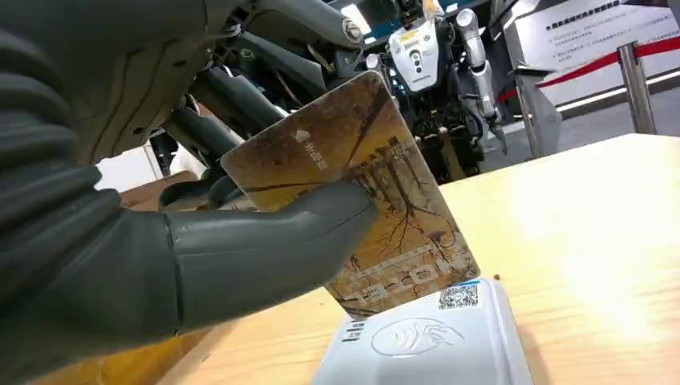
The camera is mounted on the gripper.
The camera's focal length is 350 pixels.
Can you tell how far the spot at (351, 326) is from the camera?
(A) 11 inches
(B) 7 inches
B
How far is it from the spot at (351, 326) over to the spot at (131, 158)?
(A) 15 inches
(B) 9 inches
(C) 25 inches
C
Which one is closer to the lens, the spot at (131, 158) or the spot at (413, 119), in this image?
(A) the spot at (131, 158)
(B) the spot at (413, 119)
A
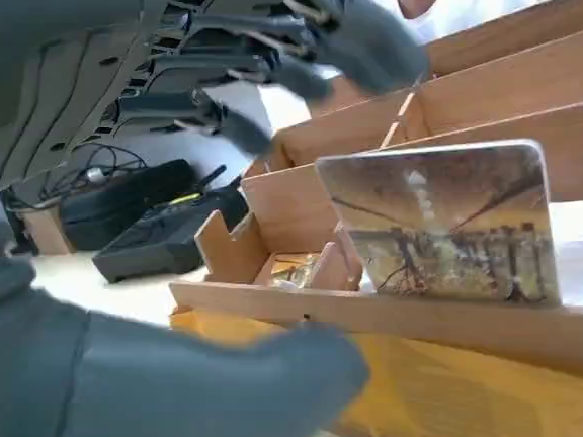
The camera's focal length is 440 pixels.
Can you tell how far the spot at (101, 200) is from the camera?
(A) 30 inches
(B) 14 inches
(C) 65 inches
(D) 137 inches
A
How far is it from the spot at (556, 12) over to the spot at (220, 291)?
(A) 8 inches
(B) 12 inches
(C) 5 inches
A
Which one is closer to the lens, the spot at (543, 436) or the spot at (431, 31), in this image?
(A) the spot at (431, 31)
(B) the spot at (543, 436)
B
